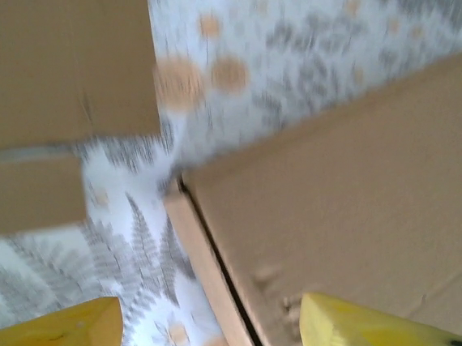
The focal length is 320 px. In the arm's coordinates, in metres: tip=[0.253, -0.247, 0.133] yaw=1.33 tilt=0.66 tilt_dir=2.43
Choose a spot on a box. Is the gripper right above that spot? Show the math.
Box: pixel (41, 72)
Spot straight below the gripper: (149, 271)
Gap right in the image ≈ -0.068 m
Gap up in the image ≈ 0.122 m
Image right, in the arm's axes = (cos(yaw), sin(yaw)) = (cos(1.33), sin(1.33)) = (0.238, 0.971)
Image up, in the arm's axes = (-sin(yaw), cos(yaw)) = (-0.971, 0.238)
Move = gap right × image right + gap up × image up = -0.068 × (0.238, 0.971) + 0.122 × (-0.971, 0.238) = (-0.135, -0.037) m
Target = tip + move = (0.253, -0.247) + (-0.135, -0.037) = (0.118, -0.284) m
Length of the move = √((-0.135)² + (-0.037)²) = 0.140 m
Lined up (within 0.02 m)? 0.140 ≥ 0.02, so no
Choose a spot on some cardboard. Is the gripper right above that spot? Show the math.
Cardboard: pixel (342, 207)
Spot straight below the gripper: (149, 271)
Gap right in the image ≈ 0.101 m
Gap up in the image ≈ 0.038 m
Image right, in the arm's axes = (cos(yaw), sin(yaw)) = (cos(1.33), sin(1.33)) = (0.238, 0.971)
Image up, in the arm's axes = (-sin(yaw), cos(yaw)) = (-0.971, 0.238)
Move = gap right × image right + gap up × image up = 0.101 × (0.238, 0.971) + 0.038 × (-0.971, 0.238) = (-0.013, 0.107) m
Target = tip + move = (0.253, -0.247) + (-0.013, 0.107) = (0.240, -0.140) m
Length of the move = √((-0.013)² + 0.107²) = 0.108 m
Lined up (within 0.02 m)? 0.108 ≥ 0.02, so no
